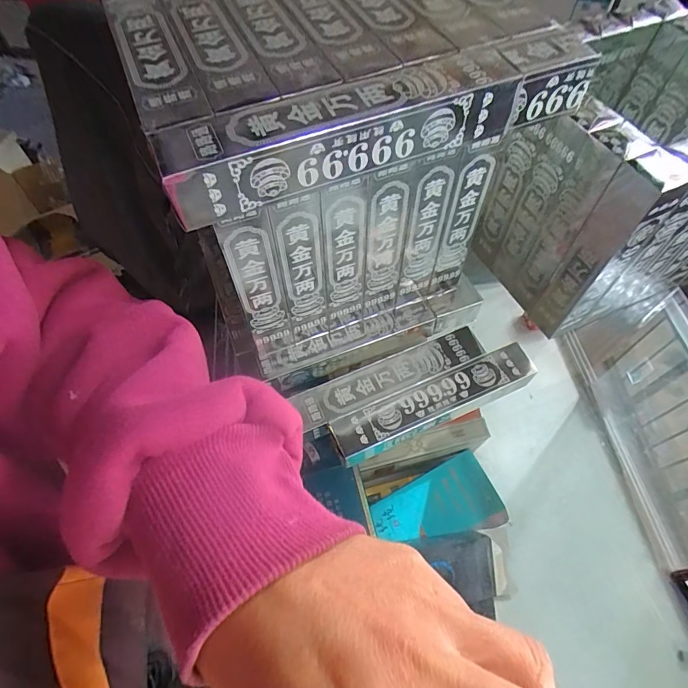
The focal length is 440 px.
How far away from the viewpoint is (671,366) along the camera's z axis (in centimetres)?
198.2

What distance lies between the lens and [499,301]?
81.4 cm

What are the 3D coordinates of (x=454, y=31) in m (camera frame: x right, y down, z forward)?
(0.078, -0.222, 0.310)

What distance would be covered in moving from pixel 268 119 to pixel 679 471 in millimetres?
2517

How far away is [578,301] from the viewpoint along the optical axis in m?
0.466

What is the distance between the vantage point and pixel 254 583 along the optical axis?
139mm

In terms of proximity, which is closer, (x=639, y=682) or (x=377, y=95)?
(x=377, y=95)

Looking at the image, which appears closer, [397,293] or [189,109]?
[189,109]

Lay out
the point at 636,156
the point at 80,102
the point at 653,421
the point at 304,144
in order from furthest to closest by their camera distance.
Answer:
the point at 653,421 → the point at 80,102 → the point at 636,156 → the point at 304,144

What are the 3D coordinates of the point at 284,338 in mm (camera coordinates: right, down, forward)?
(-65, -6, 477)

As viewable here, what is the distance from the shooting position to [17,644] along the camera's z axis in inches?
6.68

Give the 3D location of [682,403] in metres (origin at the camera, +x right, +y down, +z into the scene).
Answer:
(1.563, 0.275, 2.013)

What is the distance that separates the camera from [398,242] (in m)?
0.417

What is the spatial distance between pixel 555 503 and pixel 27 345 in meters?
0.681

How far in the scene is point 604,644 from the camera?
0.570 m

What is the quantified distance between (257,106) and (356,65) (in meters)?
0.075

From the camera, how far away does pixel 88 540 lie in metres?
0.164

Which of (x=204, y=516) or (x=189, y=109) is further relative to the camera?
(x=189, y=109)

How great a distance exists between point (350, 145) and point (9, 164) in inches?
73.52

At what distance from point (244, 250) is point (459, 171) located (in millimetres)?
193

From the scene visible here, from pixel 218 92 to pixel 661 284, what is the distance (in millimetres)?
546

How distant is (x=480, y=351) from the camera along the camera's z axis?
0.490 metres

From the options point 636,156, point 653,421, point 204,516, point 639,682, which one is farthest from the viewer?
point 653,421
